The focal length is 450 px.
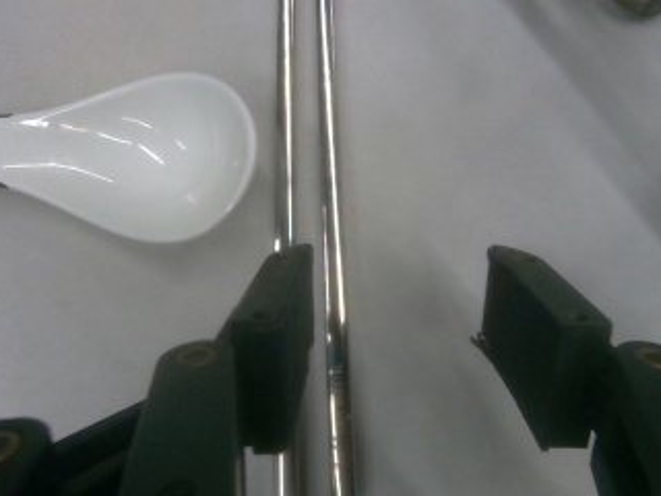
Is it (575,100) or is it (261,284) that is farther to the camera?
(575,100)

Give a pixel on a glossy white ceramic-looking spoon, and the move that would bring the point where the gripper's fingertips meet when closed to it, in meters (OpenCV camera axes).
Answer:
[145,156], offset (-0.063, -0.030, 0.006)

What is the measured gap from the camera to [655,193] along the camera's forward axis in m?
0.125

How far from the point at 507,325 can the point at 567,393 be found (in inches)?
0.72

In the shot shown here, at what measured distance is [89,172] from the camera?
118 millimetres

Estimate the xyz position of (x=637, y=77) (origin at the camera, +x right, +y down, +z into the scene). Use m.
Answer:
(0.091, -0.051, 0.126)

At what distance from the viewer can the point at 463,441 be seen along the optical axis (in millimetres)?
124

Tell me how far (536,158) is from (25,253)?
0.482ft

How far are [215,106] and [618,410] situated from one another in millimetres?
101

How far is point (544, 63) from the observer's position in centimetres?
12.8

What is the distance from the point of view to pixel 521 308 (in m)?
0.078

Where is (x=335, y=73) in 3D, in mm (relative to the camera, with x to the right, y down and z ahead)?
(2, -50, 130)

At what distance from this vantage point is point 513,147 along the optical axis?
0.127 metres

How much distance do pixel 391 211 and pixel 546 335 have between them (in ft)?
0.214

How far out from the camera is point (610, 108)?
12.6 cm

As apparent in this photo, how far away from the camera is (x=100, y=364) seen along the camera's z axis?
128 millimetres

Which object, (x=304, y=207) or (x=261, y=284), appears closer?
(x=261, y=284)
